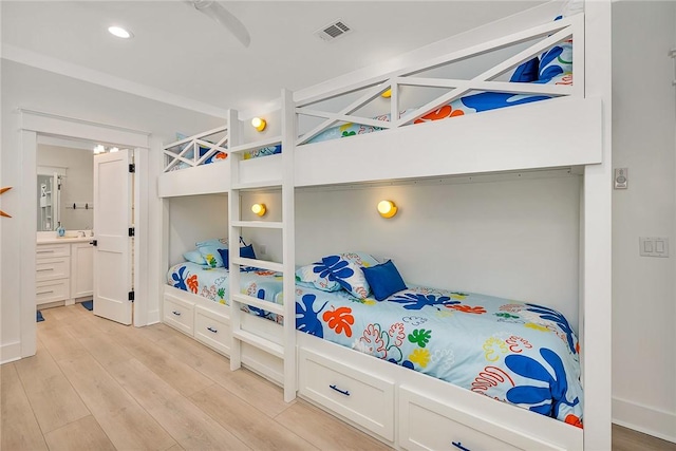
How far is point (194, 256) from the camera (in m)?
3.570
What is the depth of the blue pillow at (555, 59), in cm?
128.4
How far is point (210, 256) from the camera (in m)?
3.486
